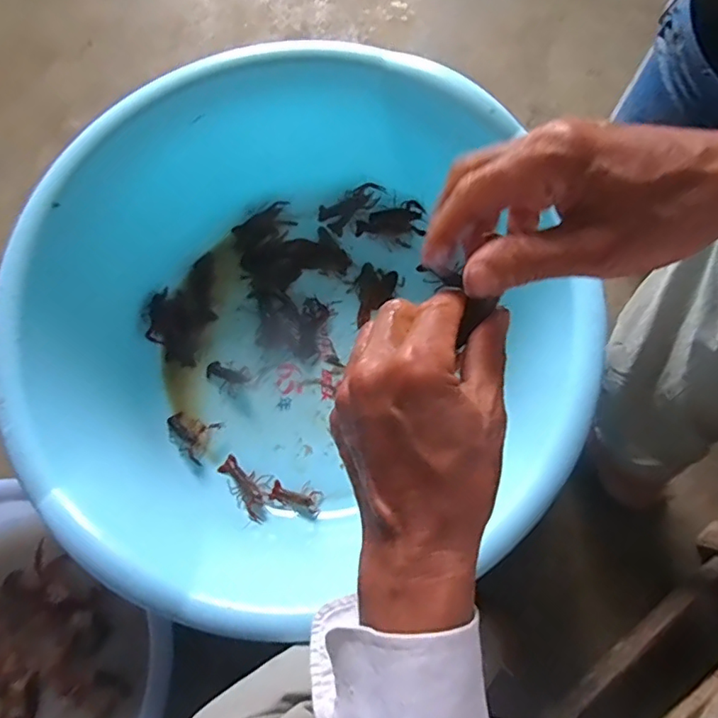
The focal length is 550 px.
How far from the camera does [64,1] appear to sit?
81.1 centimetres

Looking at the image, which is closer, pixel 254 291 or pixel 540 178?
pixel 540 178

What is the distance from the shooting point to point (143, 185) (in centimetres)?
60.6

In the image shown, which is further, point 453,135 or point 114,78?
point 114,78

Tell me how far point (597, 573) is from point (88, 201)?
0.702 metres

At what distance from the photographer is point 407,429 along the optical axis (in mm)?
236

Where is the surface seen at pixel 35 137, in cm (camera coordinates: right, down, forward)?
(-46.0, -31.7, 77.7)

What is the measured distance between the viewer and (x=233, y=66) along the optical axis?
1.786 feet

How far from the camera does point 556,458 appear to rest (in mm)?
484

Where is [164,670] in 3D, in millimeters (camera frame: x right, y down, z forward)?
(-189, 302, 544)

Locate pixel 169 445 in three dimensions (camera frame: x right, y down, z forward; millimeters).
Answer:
(-227, 103, 664)

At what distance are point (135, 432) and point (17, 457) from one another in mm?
146

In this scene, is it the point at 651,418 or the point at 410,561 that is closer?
the point at 410,561

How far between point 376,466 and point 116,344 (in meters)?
0.495

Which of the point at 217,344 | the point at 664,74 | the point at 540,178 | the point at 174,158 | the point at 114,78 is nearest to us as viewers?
the point at 540,178

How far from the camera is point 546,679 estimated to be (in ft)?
1.930

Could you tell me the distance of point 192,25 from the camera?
79.4 centimetres

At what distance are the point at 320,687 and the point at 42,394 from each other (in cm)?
39.8

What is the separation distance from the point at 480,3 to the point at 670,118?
0.390 metres

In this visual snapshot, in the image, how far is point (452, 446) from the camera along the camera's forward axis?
0.233m

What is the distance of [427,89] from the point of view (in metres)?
0.544

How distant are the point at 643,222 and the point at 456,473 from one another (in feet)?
0.426

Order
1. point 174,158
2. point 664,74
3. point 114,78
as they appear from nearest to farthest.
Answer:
1. point 664,74
2. point 174,158
3. point 114,78
